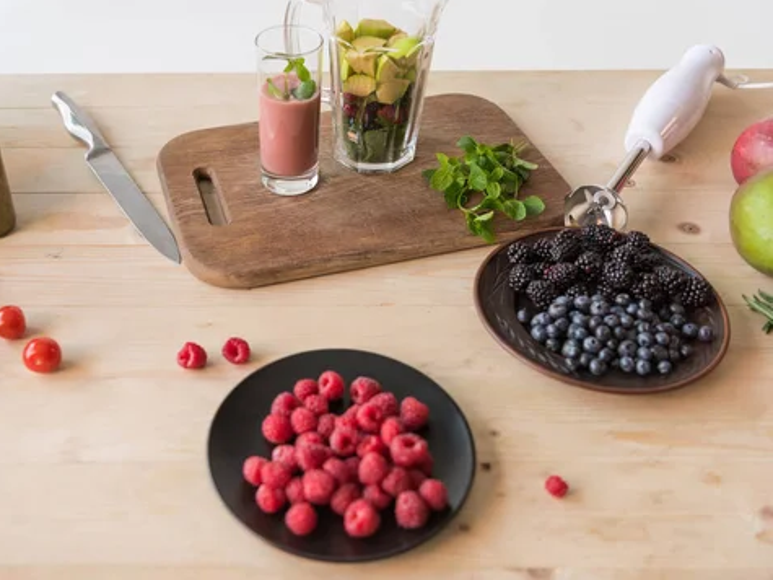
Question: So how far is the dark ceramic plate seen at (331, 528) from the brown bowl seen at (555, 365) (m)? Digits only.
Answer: 0.25

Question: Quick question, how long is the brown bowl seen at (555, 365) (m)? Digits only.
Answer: 0.21

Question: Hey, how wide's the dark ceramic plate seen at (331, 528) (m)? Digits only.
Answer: 0.21

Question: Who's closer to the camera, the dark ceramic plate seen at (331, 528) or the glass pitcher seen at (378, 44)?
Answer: dark ceramic plate

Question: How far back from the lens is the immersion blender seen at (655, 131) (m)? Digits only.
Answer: 1.41

